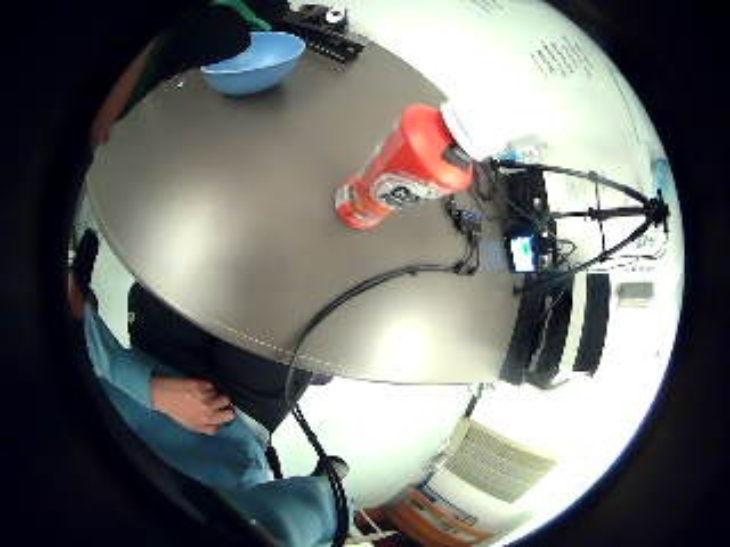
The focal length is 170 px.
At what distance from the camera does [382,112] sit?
28.2 cm

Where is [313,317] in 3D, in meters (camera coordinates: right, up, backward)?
(-0.071, -0.069, -0.204)

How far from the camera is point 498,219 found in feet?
1.420

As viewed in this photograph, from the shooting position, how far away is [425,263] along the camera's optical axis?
0.293 metres

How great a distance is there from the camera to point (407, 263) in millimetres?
276

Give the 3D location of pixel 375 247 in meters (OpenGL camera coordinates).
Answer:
(0.007, 0.024, -0.252)

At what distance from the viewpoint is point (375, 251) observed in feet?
0.825

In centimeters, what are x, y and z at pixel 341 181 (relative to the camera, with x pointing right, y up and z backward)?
(-4.3, 12.1, -23.6)

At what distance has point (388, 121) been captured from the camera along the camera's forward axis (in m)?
0.287

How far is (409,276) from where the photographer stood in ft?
0.911

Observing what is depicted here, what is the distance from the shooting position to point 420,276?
11.35 inches

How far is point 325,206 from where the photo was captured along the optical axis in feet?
0.730
